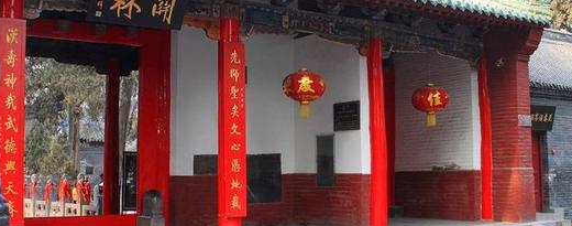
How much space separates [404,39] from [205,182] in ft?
11.4

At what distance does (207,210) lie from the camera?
34.0 ft

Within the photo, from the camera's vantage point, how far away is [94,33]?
974 centimetres

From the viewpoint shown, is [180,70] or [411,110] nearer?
[180,70]

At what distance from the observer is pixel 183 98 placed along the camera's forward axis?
33.8ft

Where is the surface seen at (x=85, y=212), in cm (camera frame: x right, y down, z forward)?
(-423, 209, 1558)

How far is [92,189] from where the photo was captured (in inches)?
701

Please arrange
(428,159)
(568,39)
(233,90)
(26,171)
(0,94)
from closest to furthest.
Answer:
(0,94)
(233,90)
(428,159)
(568,39)
(26,171)

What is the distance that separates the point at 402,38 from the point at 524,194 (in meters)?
3.09

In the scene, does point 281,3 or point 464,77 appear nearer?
point 281,3

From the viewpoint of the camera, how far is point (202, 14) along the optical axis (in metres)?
8.52

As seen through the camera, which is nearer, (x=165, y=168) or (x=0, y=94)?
(x=0, y=94)

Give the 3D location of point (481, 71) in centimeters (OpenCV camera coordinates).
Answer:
(305, -65, 1162)

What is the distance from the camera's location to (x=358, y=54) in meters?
10.3

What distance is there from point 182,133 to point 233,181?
1.95m

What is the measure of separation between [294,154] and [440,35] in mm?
2848

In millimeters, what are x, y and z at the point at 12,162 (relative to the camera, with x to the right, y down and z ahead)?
(-2646, 479, 7122)

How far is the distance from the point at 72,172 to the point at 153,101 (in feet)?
51.6

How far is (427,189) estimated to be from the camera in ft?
40.4

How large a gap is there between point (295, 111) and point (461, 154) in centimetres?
271

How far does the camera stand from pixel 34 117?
2437 centimetres

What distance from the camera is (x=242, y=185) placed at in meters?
8.62

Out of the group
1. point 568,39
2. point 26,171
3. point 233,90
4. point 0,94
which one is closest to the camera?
point 0,94
